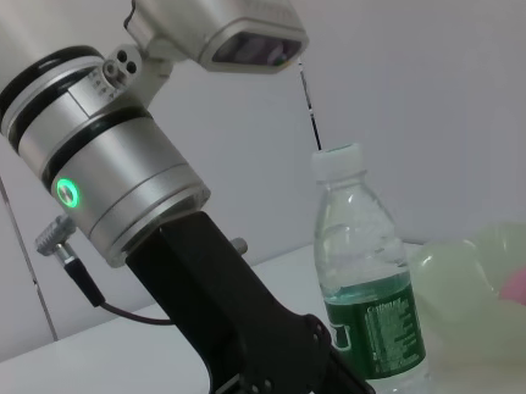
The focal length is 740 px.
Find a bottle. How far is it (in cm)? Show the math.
Pixel: (361, 262)
Edges: (321, 291), (408, 270)
Apparent size = √((408 - 321)² + (291 - 270)²) = 89 px
Real size ≈ 5.8 cm
Distance = focal length × real size / apparent size = 740 × 5.8 / 89 = 48.2 cm
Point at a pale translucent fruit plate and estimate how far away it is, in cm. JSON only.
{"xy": [459, 277], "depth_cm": 64.2}
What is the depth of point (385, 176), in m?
0.901
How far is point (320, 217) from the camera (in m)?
0.476
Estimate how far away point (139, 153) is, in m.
0.317
